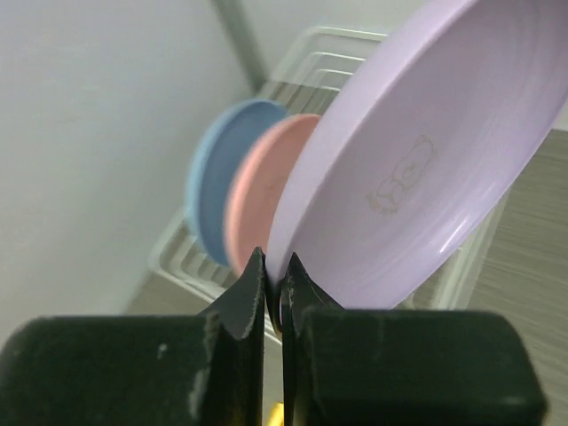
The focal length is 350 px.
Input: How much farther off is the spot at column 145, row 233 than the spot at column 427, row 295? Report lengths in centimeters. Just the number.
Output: 12.4
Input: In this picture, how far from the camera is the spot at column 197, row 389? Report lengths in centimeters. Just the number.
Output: 3.1
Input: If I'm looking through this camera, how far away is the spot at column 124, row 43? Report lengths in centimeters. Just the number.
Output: 41.0
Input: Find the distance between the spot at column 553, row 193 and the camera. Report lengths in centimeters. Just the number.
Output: 41.3
